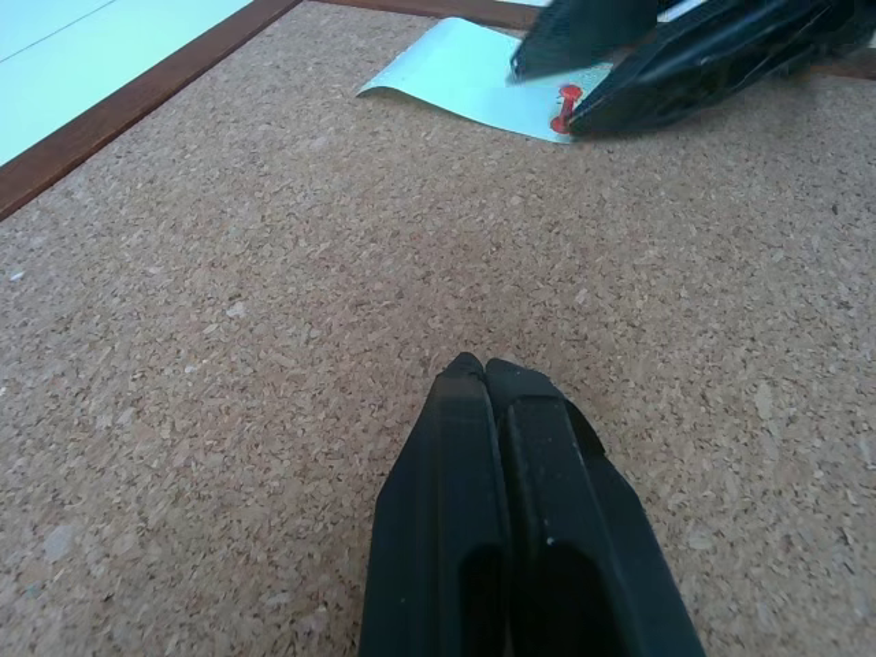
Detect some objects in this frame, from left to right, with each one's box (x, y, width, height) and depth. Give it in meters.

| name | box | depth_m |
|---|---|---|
| cork board | [0, 3, 876, 654] | 0.116 |
| light blue paper | [359, 18, 251, 126] | 0.183 |
| red push pin | [550, 85, 33, 49] | 0.159 |

